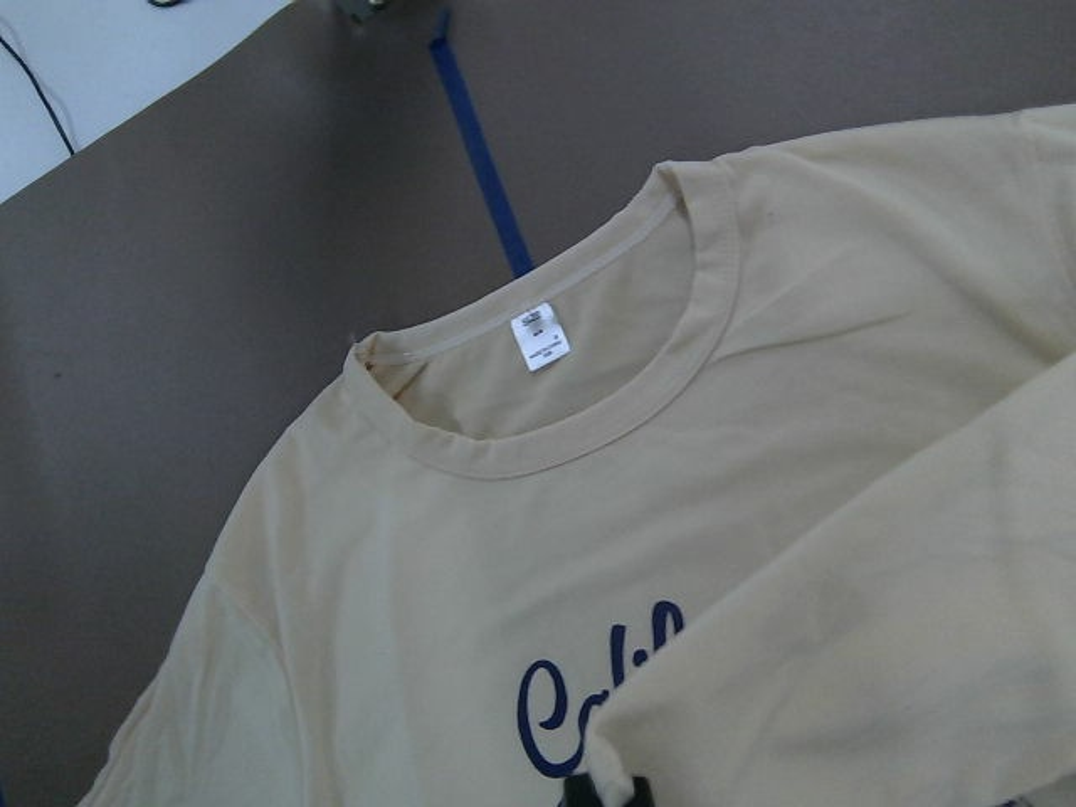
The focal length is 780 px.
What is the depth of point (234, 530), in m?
0.387
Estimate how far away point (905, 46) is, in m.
0.305
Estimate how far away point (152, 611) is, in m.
0.410
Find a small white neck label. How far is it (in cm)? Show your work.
Location: (540, 335)
Opposite edges: (526, 311), (552, 362)
Size in the image = √((552 - 526)² + (362 - 311)²) = 57 px
Actual size ≈ 2.6 cm
Depth = focal length × actual size / size in the image = 780 × 2.6 / 57 = 35.6 cm
